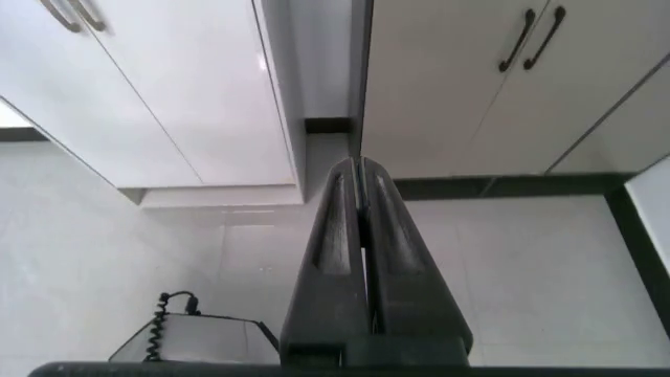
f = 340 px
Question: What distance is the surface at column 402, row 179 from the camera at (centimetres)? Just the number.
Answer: 102.7

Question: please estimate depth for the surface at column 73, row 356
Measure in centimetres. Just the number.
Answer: 95.9

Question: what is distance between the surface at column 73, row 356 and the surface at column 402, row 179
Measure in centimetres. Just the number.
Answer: 107.1

